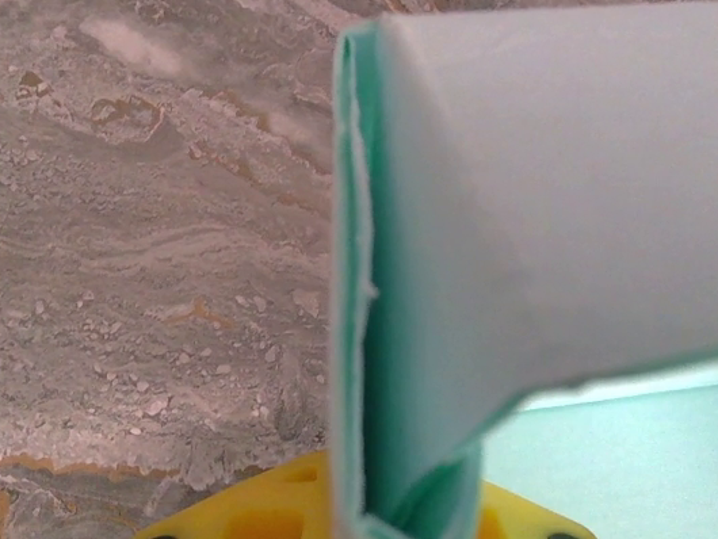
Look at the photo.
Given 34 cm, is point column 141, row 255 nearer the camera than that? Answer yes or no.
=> yes
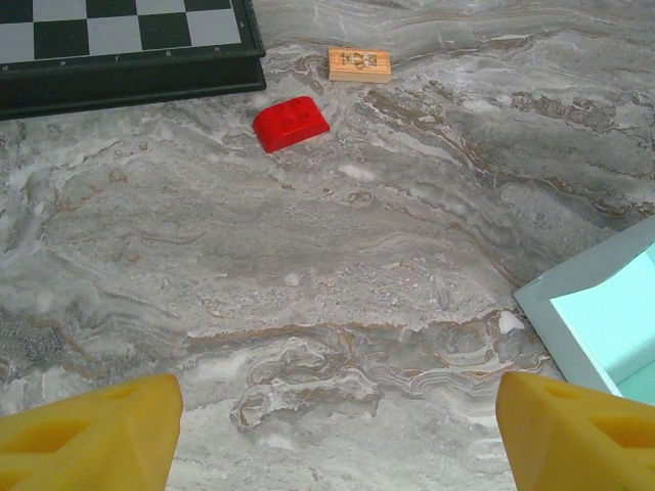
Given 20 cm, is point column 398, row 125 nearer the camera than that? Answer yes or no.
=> no
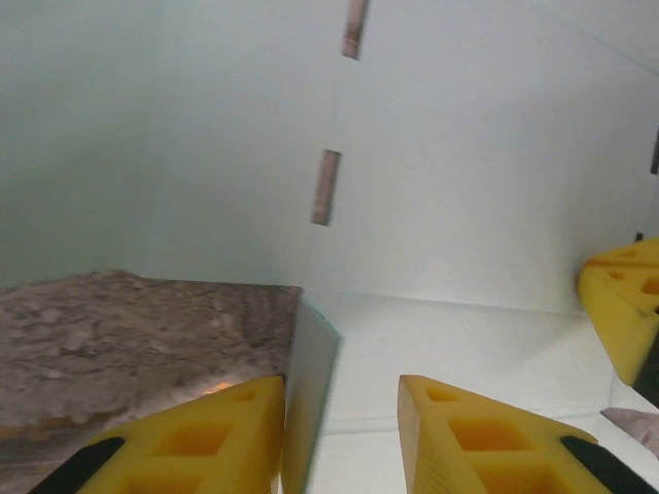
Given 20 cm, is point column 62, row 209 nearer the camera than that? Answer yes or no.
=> yes
